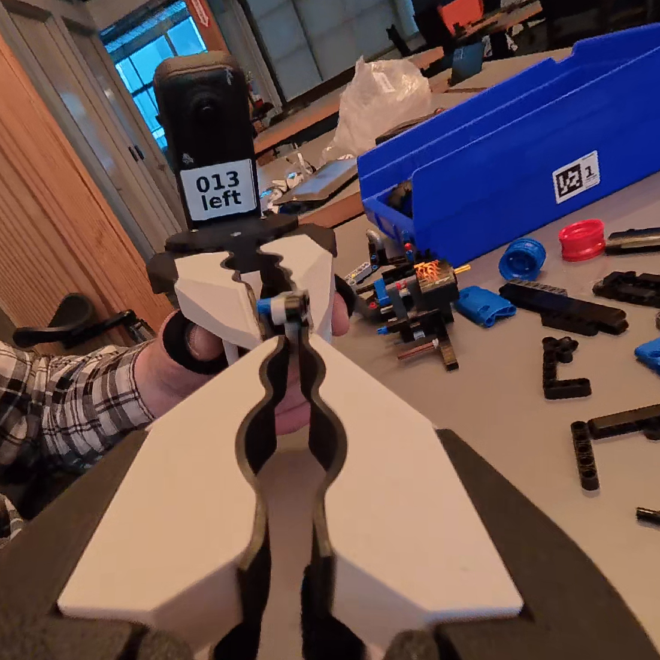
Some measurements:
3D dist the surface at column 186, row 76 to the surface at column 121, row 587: 239mm
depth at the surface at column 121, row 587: 60mm
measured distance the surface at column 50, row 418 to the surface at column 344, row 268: 373mm
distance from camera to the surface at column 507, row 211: 469mm
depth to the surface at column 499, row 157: 445mm
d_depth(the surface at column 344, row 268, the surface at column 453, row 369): 274mm
